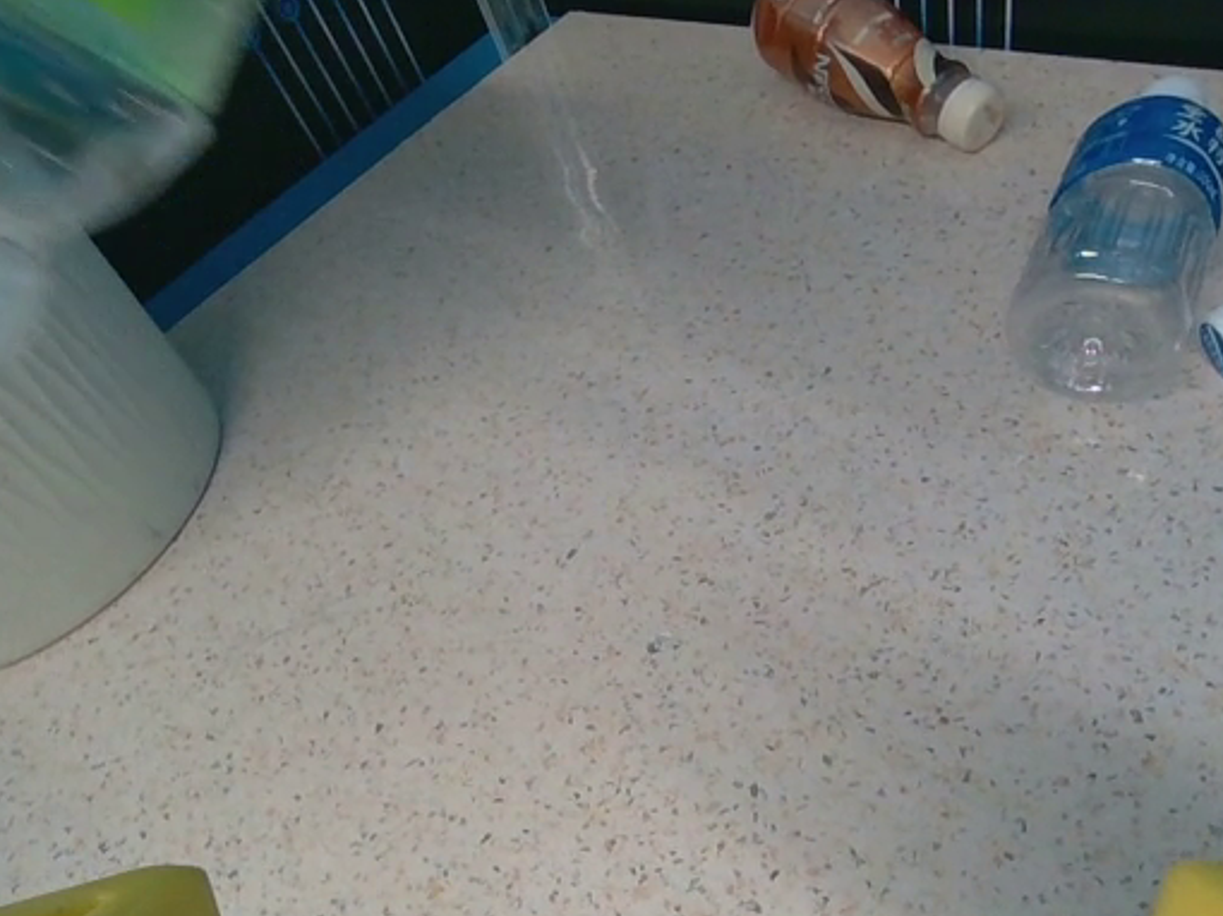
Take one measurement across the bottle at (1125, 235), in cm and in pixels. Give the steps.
True size ≈ 6.0 cm
Endpoints: (1048, 217), (1206, 254)
Apparent size = √((1206 - 1048)² + (254 - 217)²) = 162 px
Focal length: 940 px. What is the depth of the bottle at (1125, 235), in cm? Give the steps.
Depth = focal length × true size / apparent size = 940 × 6.0 / 162 = 34.8 cm
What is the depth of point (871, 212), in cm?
48.4
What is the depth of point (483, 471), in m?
0.448
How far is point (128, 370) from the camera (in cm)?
45.6
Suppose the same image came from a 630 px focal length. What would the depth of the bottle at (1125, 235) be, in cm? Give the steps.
Depth = focal length × true size / apparent size = 630 × 6.0 / 162 = 23.3 cm
